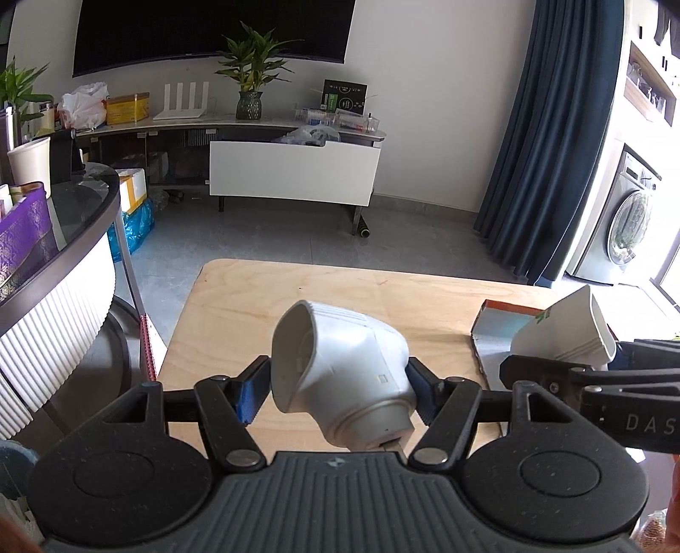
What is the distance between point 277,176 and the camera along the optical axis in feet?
3.300

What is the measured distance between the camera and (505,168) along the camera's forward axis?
1.276 metres

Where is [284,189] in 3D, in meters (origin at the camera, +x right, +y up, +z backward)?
(-0.180, 0.345, -1.045)

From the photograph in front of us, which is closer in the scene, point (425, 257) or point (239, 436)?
point (239, 436)

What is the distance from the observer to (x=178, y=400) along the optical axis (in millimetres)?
88

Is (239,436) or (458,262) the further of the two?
(458,262)

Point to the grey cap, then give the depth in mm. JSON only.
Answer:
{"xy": [340, 378], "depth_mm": 112}

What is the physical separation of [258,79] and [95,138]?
27.22 inches

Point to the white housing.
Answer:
(565, 332)

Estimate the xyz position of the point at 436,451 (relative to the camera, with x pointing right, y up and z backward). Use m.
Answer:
(0.022, -0.035, -0.061)

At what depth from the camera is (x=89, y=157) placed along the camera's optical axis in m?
0.902

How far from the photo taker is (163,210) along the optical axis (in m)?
1.226

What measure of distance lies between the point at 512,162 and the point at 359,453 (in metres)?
1.561

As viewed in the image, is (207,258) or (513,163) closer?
(207,258)

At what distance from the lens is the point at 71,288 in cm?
32.9

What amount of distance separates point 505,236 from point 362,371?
140.7 cm

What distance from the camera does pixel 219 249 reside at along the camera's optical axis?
1.068 m

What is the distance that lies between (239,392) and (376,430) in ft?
0.164

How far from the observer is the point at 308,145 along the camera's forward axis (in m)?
0.957
